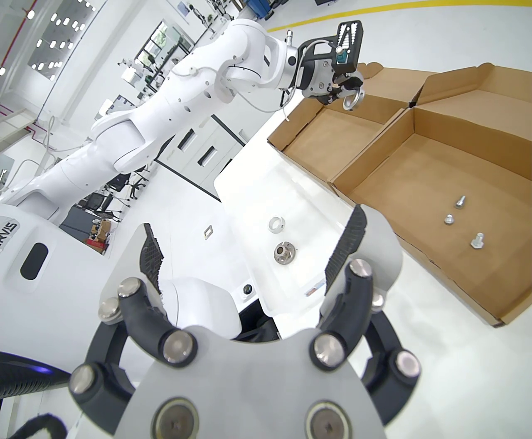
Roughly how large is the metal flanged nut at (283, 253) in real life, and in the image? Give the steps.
True span ≈ 5.4 cm
Edge pixels: (279, 263), (289, 243)
Apparent span = √((289 − 279)² + (263 − 243)²) = 22 px
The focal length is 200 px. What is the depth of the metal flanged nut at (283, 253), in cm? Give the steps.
Depth = focal length × true span / apparent span = 200 × 5.4 / 22 = 49.1 cm
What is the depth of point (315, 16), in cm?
264.7
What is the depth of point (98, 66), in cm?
459.5
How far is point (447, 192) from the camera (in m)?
0.32
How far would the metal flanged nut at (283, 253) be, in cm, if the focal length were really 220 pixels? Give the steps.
Depth = focal length × true span / apparent span = 220 × 5.4 / 22 = 54.0 cm
